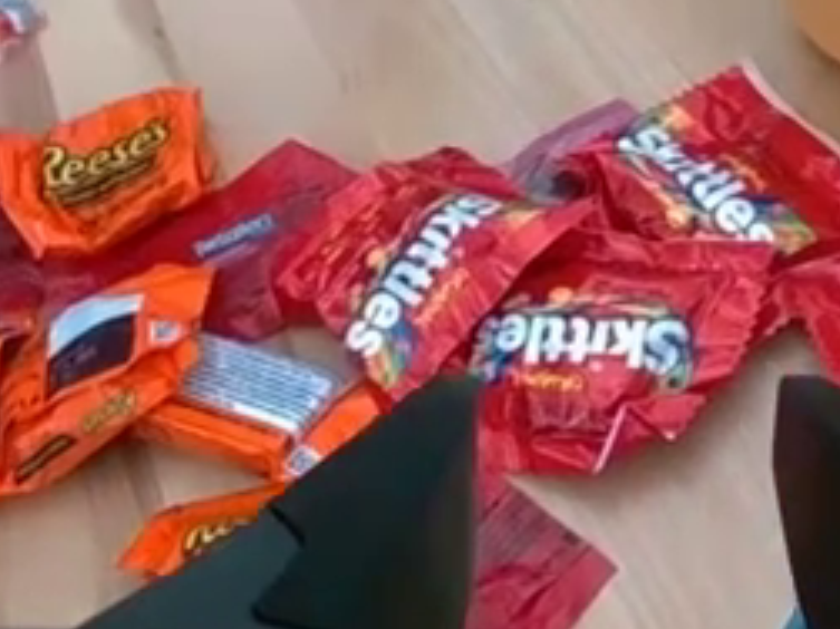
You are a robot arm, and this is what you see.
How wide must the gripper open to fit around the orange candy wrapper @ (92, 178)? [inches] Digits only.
2.5

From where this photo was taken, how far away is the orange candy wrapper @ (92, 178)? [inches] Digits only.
13.4

